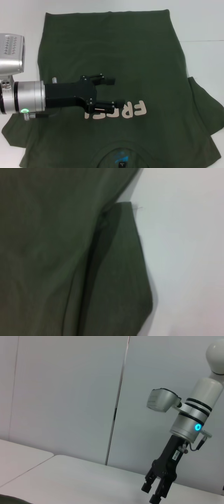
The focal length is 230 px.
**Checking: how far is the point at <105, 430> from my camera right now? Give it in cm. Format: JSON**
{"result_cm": 77.8}

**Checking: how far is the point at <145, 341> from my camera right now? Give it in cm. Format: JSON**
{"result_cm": 71.2}

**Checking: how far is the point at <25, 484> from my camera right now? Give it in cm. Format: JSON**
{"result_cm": 57.4}

